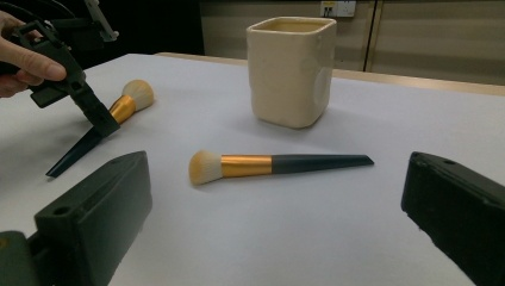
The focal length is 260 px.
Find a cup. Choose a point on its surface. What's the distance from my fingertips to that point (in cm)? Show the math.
Where the fingertips would meet: pixel (272, 157), depth ≈ 11.2 cm
Cup: pixel (292, 42), depth ≈ 24.6 cm
Ahead = object depth − fingertip depth = 24.6 − 11.2 = 13.4 cm
Right of the fingertips ≈ 3.0 cm
Down from the fingertips ≈ -10.2 cm
Total distance = √(ahead² + right² + down²) = √(13.4² + 3.0² + (-10.2)²) = 17.1 cm
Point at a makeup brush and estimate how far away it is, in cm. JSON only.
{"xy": [212, 166], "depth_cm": 23.3}
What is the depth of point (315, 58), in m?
0.25
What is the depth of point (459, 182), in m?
0.07
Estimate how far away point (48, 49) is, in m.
0.26
